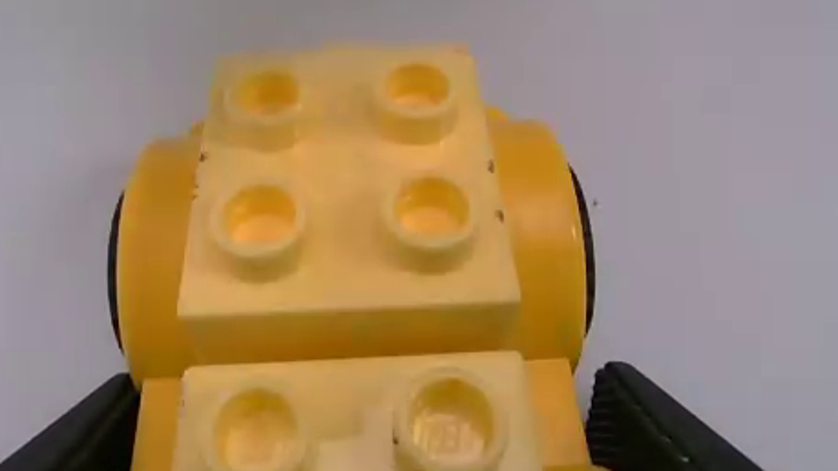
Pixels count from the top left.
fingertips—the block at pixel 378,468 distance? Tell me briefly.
The gap between the jaw tips and the block at pixel 378,468 is about 3.3 centimeters.
